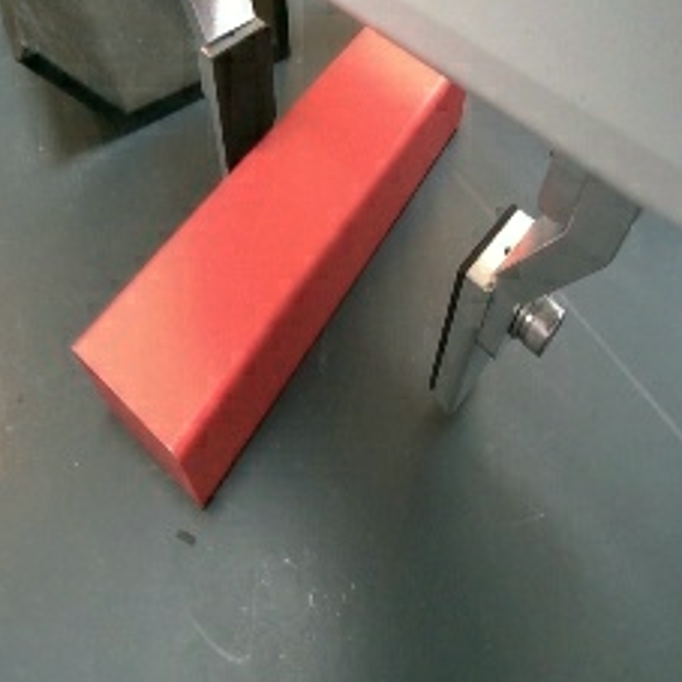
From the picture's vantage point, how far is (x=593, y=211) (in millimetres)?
86

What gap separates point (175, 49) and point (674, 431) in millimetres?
219

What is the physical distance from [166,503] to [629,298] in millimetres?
151

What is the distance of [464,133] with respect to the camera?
0.193 meters

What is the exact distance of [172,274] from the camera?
0.126 m

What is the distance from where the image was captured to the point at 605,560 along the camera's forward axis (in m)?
0.120

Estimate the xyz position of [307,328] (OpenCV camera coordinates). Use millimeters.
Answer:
(-10, -3, 139)

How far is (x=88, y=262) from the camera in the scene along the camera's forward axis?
0.163 meters

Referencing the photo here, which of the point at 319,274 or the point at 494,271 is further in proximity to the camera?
the point at 319,274

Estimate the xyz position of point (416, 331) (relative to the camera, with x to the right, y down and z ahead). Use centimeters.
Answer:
(2.4, -0.2, 15.0)

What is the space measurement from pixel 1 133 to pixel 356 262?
0.540 ft

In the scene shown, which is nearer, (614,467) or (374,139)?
(614,467)

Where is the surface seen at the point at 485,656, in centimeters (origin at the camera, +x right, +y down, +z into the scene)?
(3.4, 5.5, 11.0)

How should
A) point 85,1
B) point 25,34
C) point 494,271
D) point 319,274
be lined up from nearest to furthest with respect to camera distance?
1. point 494,271
2. point 319,274
3. point 25,34
4. point 85,1

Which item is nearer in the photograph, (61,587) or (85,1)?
(61,587)

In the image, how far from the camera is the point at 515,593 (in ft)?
0.380

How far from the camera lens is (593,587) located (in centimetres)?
11.7

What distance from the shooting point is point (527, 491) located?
0.127 meters

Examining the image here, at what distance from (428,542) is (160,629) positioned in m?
0.069

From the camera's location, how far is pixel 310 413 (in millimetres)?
138

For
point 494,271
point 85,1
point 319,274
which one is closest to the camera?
point 494,271

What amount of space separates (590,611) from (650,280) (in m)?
0.089
